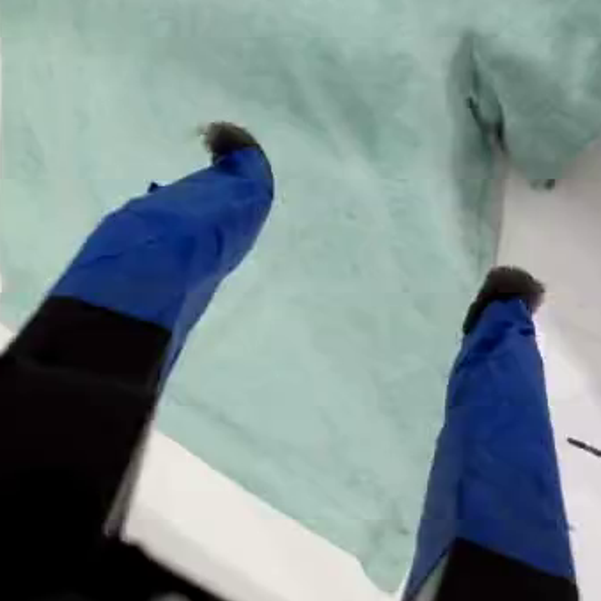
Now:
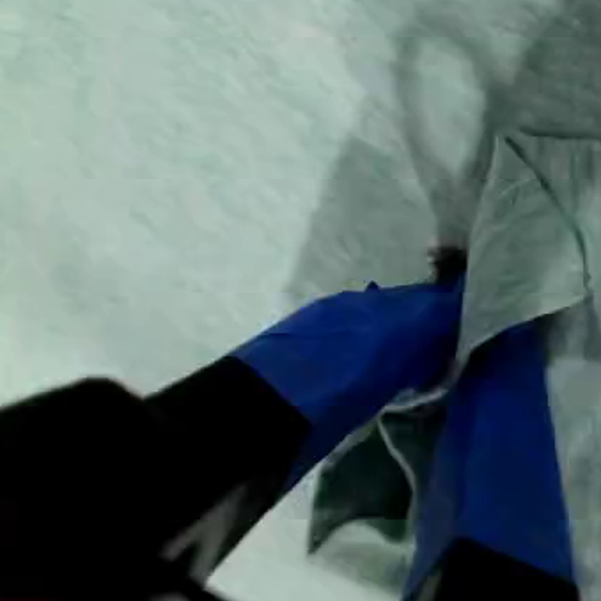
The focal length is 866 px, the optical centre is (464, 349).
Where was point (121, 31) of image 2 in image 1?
out of view
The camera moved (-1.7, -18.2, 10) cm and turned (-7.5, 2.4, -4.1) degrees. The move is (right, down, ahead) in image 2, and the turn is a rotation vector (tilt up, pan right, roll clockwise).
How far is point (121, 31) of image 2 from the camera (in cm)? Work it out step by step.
In image 1: out of view, so can't triangulate
Depth by eye ≈ 21.2 cm
